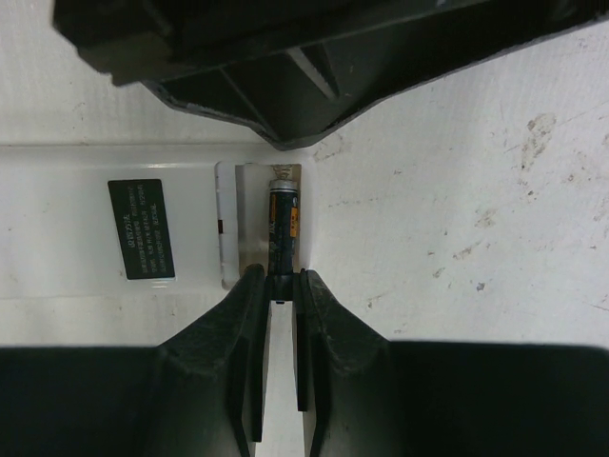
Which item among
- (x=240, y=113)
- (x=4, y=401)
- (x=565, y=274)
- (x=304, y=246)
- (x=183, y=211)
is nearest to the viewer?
(x=4, y=401)

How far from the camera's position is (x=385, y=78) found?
9.4cm

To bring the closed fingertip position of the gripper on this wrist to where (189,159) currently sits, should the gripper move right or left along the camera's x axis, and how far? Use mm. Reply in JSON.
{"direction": "left", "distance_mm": 28}

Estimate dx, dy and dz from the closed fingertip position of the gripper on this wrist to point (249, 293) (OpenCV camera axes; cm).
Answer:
(-0.7, 0.0, -3.3)

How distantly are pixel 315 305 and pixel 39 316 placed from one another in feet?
0.421

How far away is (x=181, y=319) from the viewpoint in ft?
0.573

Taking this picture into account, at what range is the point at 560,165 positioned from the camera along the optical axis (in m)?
0.166

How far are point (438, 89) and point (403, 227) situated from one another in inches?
2.11

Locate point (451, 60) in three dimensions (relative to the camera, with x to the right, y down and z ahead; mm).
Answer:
(28, -32, 80)

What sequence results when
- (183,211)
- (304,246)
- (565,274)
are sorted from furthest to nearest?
(565,274) > (304,246) > (183,211)

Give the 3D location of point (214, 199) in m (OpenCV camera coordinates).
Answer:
(-0.030, -0.010, 0.137)

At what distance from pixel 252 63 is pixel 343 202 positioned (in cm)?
8.6

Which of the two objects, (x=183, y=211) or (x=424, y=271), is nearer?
(x=183, y=211)

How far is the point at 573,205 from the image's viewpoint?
17.4 centimetres

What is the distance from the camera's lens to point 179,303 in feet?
0.562

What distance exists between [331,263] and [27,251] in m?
0.111

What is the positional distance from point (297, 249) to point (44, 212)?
8.6cm

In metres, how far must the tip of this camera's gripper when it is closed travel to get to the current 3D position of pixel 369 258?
0.043

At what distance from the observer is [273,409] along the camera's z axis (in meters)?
0.202

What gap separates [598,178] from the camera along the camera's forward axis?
17.0cm

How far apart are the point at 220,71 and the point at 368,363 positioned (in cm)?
6.3

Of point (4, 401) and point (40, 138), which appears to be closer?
point (4, 401)

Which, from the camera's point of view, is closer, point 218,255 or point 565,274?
point 218,255

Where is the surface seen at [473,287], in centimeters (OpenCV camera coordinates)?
(7.5, 2.6, 18.5)

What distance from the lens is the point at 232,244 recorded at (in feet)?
0.483

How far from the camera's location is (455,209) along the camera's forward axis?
0.552ft

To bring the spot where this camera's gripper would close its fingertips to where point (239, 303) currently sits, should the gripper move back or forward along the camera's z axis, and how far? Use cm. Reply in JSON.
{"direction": "back", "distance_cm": 4.2}
